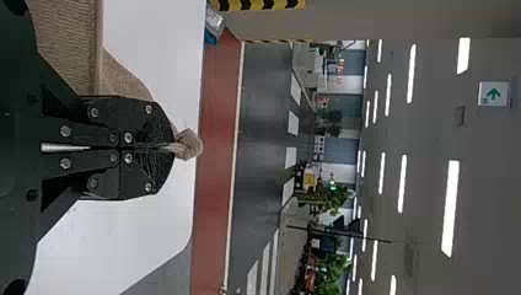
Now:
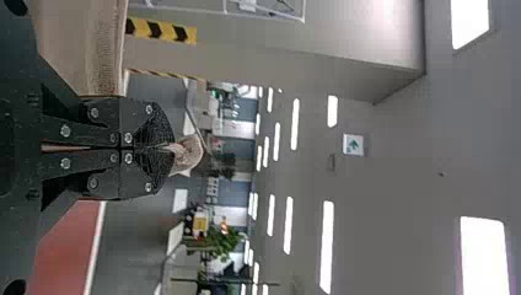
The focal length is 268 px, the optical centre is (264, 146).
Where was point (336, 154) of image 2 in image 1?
[466, 106]
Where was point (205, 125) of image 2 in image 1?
[310, 84]
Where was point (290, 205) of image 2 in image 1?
[404, 163]
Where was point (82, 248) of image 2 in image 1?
[223, 195]
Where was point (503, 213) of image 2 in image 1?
out of view
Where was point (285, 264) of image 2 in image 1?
[399, 224]
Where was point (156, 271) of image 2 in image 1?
[274, 218]
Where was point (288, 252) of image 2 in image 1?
[401, 211]
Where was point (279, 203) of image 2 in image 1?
[391, 161]
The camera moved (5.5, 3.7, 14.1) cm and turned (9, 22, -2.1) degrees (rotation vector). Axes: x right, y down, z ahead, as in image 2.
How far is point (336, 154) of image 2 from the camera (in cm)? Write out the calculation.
In image 1: (466, 106)
Lens distortion: small
Corrected for the turn = (466, 106) rotated by (-9, -22, 2.1) degrees = (335, 156)
Shift in y = 156 − 154 = 2 px, too small to triangulate
Depth by eye ≈ 394.8 cm
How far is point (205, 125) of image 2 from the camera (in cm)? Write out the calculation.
In image 1: (310, 84)
Lens distortion: small
Corrected for the turn = (310, 84) rotated by (-9, -22, 2.1) degrees = (207, 127)
Shift in x = 207 − 205 = 2 px, too small to triangulate
Depth by eye ≈ 839.0 cm
